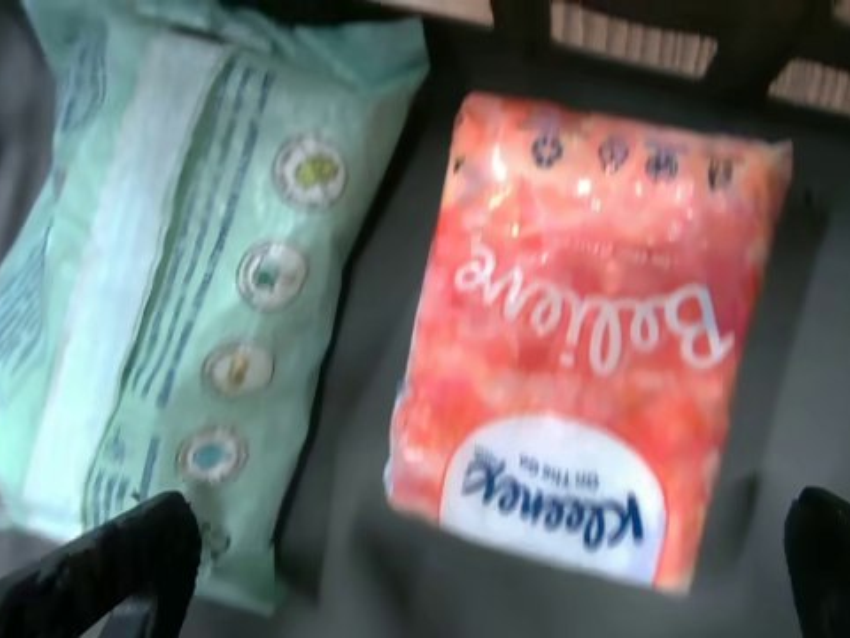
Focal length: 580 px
From this camera angle, which side of the red packet located at x=610, y=211 should you search to find the teal packet located at x=130, y=396: right or left? Answer: left
Is the teal packet located at x=130, y=396 the wrong answer to 'which is more to the left in this image, the teal packet located at x=130, y=396 or the red packet located at x=610, y=211?' Answer: no
